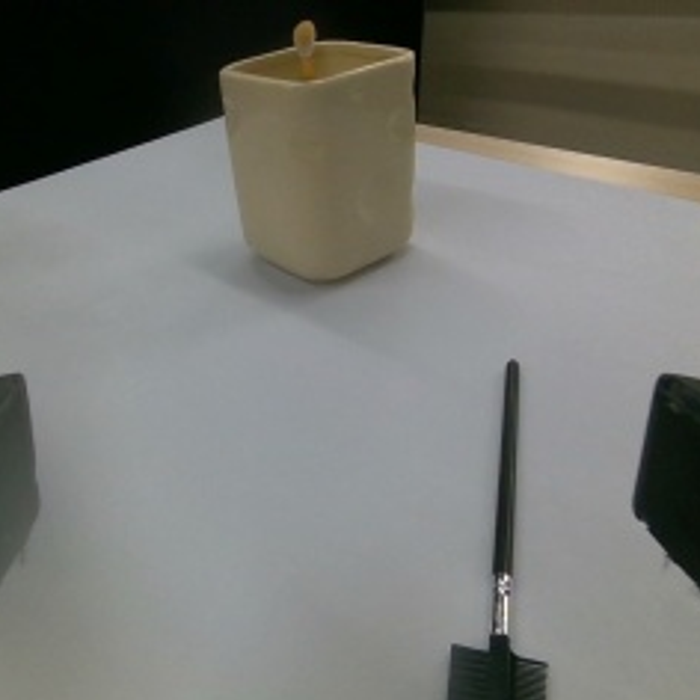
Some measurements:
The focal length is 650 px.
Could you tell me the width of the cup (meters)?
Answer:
roughly 0.098 m
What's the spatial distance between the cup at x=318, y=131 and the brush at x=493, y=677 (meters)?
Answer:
roughly 0.239 m
